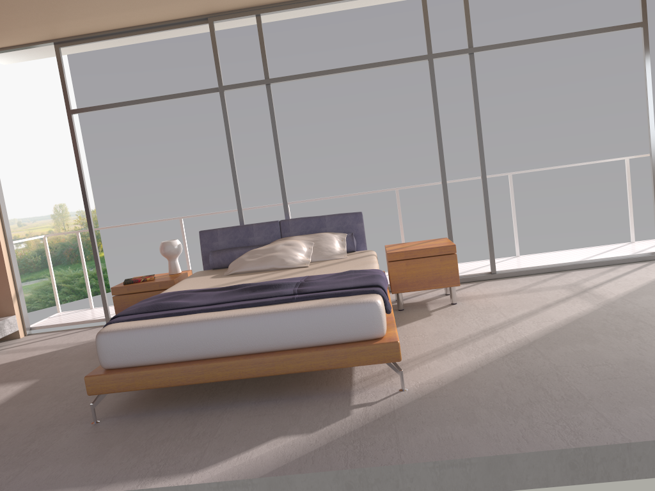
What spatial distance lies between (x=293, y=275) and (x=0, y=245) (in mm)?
3722

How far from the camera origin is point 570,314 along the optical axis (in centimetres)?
446

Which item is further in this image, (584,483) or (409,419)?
(409,419)

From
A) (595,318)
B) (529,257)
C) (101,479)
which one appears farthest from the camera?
(529,257)

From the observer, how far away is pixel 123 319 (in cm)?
376

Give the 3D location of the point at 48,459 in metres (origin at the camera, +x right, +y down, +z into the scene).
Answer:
(-1.53, 1.18, 3.13)

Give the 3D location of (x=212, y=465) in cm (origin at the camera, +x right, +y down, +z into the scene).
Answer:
(-57, 109, 280)

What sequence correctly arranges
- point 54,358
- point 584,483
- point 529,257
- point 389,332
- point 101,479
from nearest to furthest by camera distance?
point 584,483 → point 101,479 → point 389,332 → point 54,358 → point 529,257

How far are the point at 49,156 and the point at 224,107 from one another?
1979 cm

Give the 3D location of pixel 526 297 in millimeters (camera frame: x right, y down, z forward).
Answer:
(1812, 474, 5159)

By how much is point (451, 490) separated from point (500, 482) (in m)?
0.22

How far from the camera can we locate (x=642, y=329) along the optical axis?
12.8ft

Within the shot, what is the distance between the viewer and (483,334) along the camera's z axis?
4.28 m

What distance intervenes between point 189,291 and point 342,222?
1.87 metres

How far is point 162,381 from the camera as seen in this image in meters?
3.49

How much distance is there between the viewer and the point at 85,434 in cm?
340

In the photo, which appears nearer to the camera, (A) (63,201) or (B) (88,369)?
(B) (88,369)

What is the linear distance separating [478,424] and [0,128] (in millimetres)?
23574

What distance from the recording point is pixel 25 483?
2877 millimetres

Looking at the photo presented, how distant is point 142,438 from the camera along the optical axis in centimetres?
323

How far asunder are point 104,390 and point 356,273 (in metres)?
1.83

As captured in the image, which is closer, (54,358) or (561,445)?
(561,445)

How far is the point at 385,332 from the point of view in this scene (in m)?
3.46
